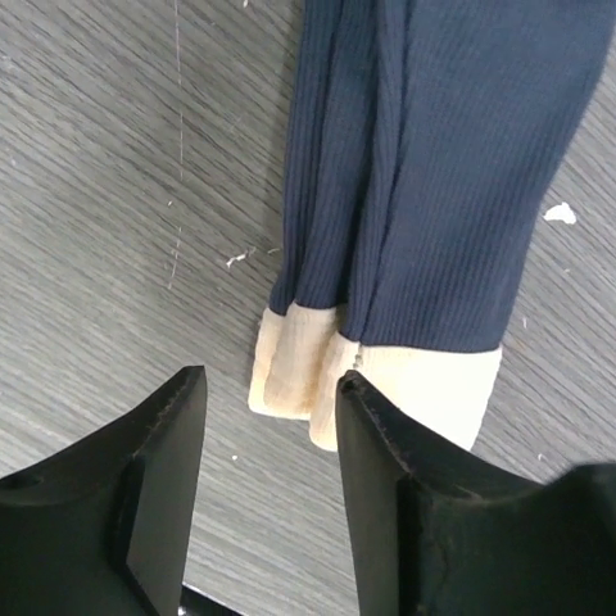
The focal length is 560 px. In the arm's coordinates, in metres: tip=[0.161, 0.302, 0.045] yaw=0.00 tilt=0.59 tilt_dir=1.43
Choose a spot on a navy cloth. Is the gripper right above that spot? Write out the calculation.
Navy cloth: pixel (445, 86)
Spot straight below the gripper: (261, 350)
Gap right in the picture ~ 0.046 m
Gap up in the picture ~ 0.075 m
Picture right, in the arm's axes = (cos(yaw), sin(yaw)) = (cos(0.00), sin(0.00)) = (1.000, 0.000)
Picture up, in the arm's axes = (-sin(yaw), cos(yaw)) = (0.000, 1.000)
Move = gap right * picture right + gap up * picture up = 0.046 * (1.000, 0.000) + 0.075 * (0.000, 1.000) = (0.046, 0.075) m
New position = tip + move = (0.161, 0.302) + (0.046, 0.075) = (0.207, 0.377) m
Distance to move = sqrt(0.046**2 + 0.075**2) = 0.088 m
Lined up (within 0.02 m)? 0.088 >= 0.02, so no
